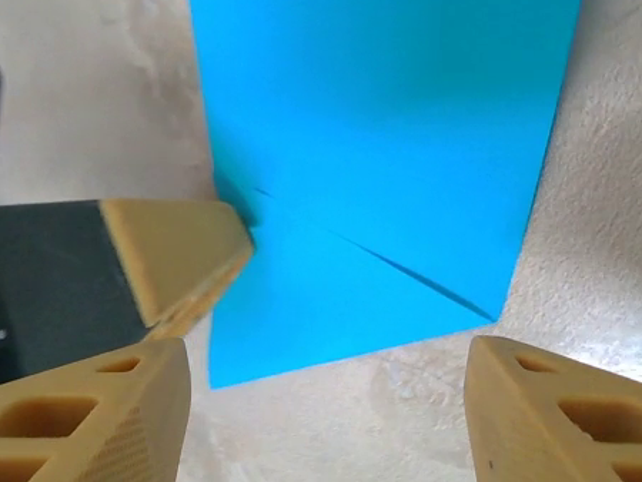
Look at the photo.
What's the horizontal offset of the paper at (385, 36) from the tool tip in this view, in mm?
Should be 12 mm right.
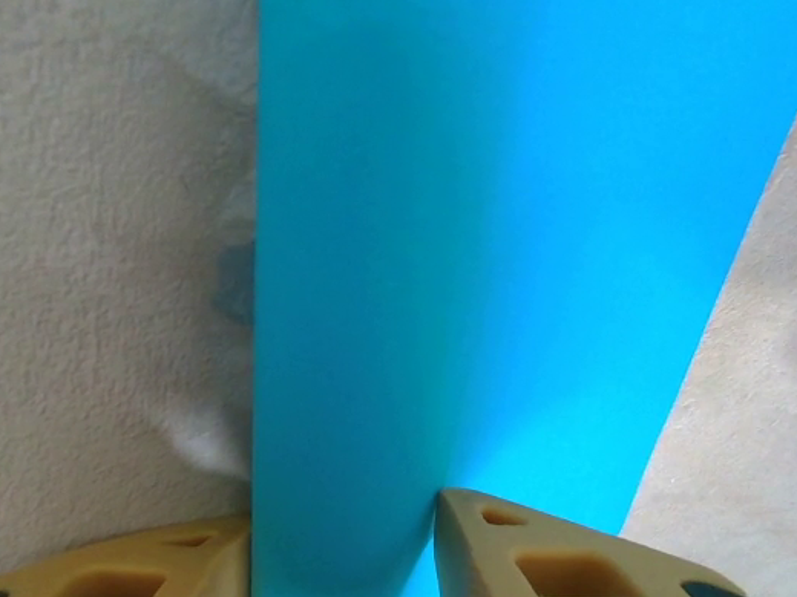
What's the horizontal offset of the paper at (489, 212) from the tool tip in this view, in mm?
Should be 20 mm right.
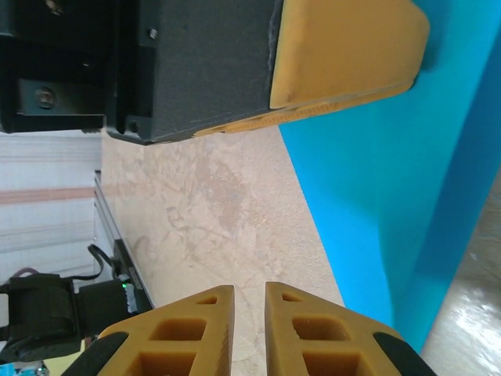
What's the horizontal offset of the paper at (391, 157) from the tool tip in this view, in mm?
Should be 50 mm right.
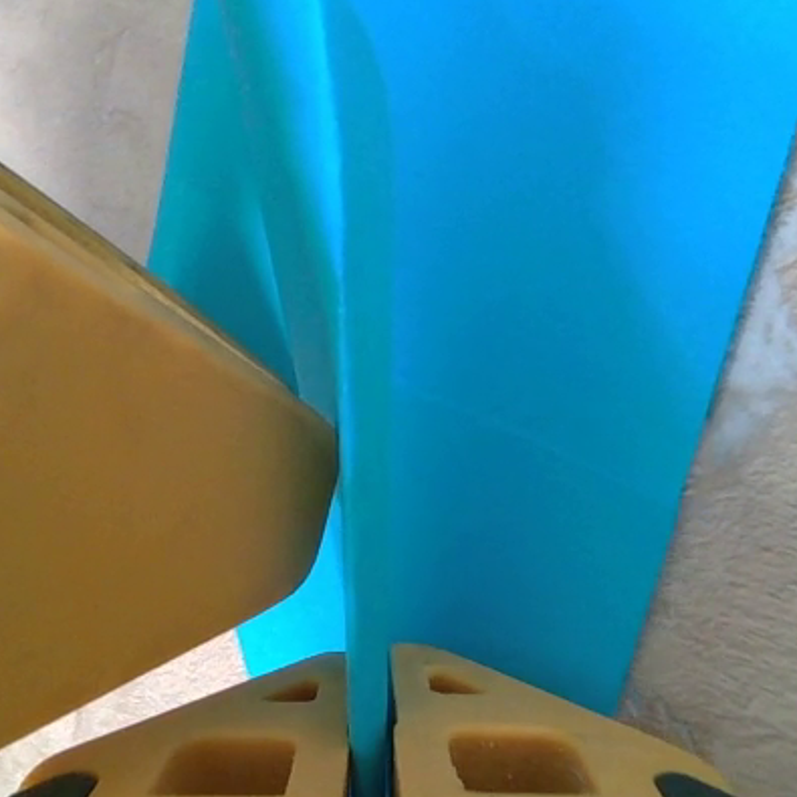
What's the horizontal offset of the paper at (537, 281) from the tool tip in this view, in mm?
Should be 17 mm right.
